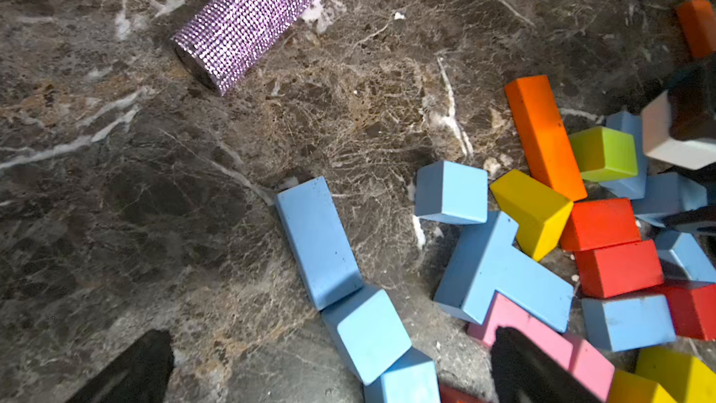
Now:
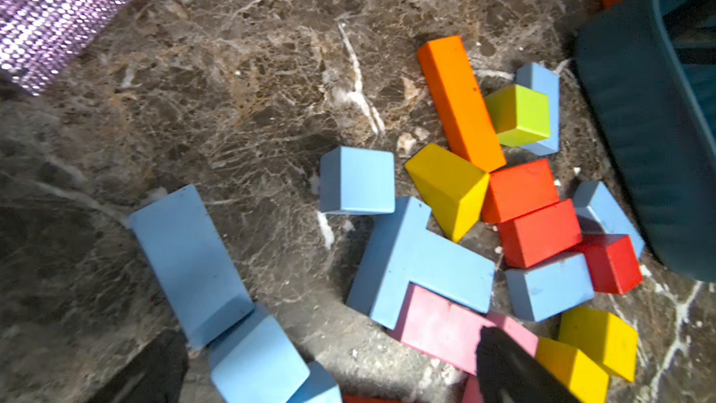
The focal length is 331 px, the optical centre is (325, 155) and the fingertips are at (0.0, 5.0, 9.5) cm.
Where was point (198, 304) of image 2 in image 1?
[323, 273]
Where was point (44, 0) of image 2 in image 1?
[243, 27]
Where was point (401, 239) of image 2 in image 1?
[490, 249]
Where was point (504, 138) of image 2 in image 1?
[591, 174]
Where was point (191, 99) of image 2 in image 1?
[319, 110]
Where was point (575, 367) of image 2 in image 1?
out of view
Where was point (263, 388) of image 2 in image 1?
[376, 347]
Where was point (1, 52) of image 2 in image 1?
[214, 62]
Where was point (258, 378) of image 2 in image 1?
[373, 338]
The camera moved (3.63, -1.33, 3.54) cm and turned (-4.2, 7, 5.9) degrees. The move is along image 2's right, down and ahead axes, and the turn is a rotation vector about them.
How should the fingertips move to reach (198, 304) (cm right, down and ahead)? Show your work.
In image 1: (323, 273)
Lens distortion: small
Corrected for the turn = (323, 273) rotated by (4.2, -7, -5.9) degrees = (294, 249)
Parallax in x = 294 - 198 = 96 px
Pixels from centre = 294 - 325 = -31 px
Depth = (focal length × move right - pixels from centre × move ahead) / parallax = (331 × 3.63 - (-31) × 3.54) / 96 = (1201.53 - (-109.74)) / 96 = 1311.27 / 96 = 13.7 cm
Right of the camera ≈ -5.2 cm
Down from the camera ≈ 5.8 cm
From the fingertips = (right, down, depth) - fingertips = (-5.2, 5.8, 13.7) - (0.0, 5.0, 9.5) = (-5.2, 0.8, 4.2) cm
Is that point where the fingertips would close? no
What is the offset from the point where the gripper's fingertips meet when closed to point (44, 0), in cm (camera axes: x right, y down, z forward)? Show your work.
In image 1: (243, 27)
Lens distortion: small
Corrected for the turn = (243, 27) rotated by (4.2, -7, -5.9) degrees = (180, 4)
Parallax in x = 180 - 44 = 136 px
Pixels from centre = 180 - 325 = -145 px
Depth = (focal length × move right - pixels from centre × move ahead) / parallax = (331 × 3.63 - (-145) × 3.54) / 136 = (1201.53 - (-513.3)) / 136 = 1714.83 / 136 = 12.6 cm
Right of the camera ≈ -10.7 cm
Down from the camera ≈ -5.5 cm
From the fingertips = (right, down, depth) - fingertips = (-10.7, -5.5, 12.6) - (0.0, 5.0, 9.5) = (-10.7, -10.5, 3.1) cm
Is that point where the fingertips would close? no
